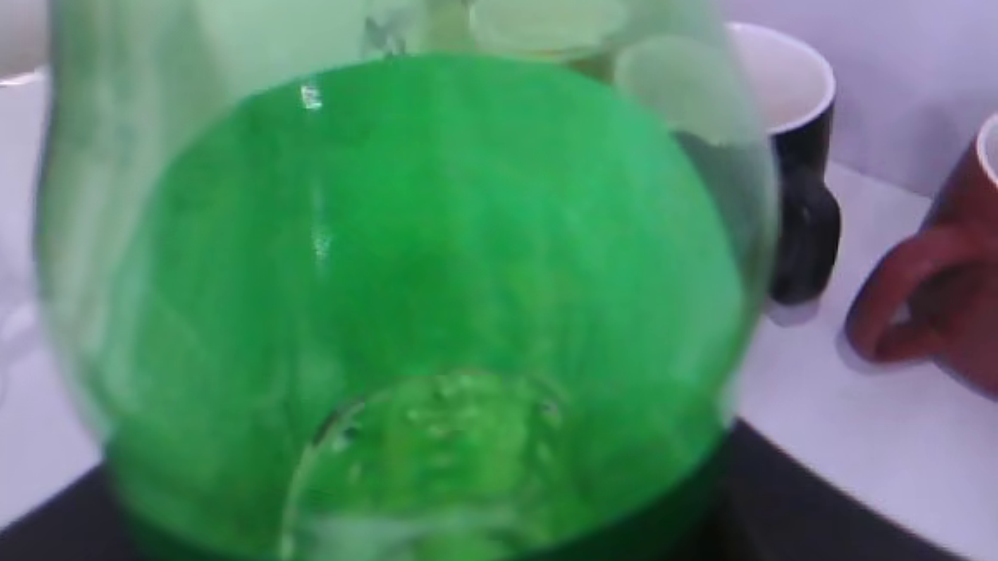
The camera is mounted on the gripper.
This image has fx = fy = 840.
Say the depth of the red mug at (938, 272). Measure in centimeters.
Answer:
roughly 29.0 cm
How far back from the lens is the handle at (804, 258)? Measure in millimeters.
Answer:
roughly 295 mm
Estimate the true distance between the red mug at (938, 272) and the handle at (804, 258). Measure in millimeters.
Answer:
roughly 44 mm
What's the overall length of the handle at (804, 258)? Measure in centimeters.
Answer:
roughly 4.7 cm
